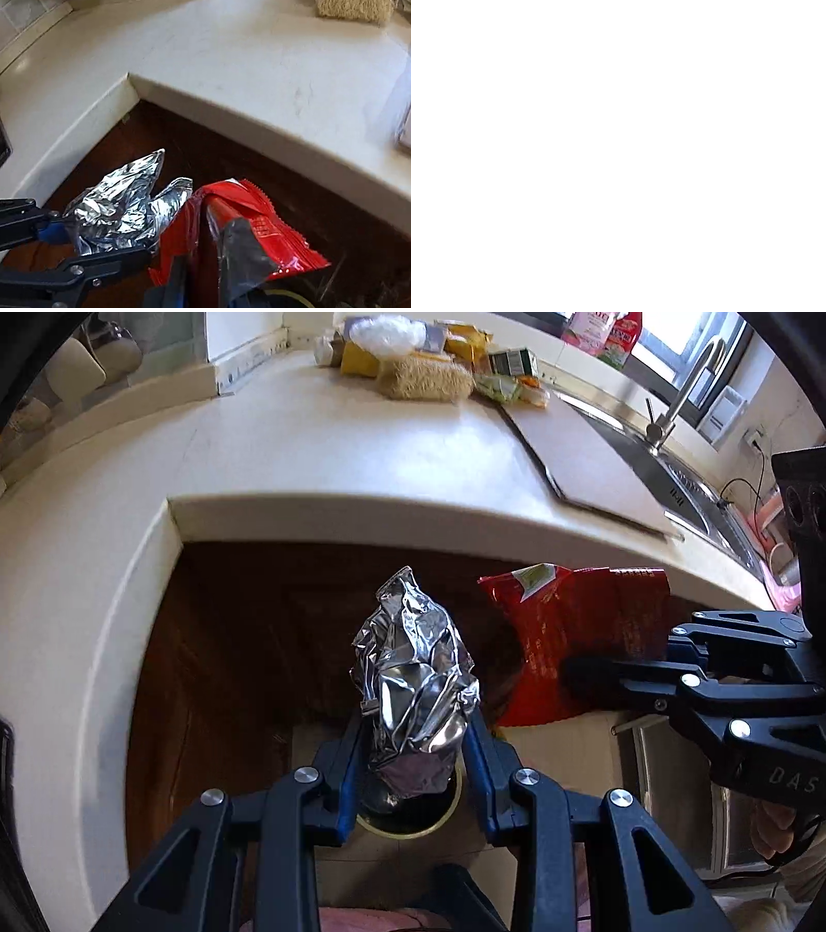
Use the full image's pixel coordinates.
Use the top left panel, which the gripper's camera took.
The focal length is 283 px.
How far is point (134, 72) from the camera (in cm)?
26.7
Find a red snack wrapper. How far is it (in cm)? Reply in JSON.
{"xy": [249, 237], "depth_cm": 8.7}
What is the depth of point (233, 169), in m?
0.343
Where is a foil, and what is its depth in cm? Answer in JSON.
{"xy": [124, 215], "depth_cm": 15.0}
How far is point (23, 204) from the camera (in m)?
0.166
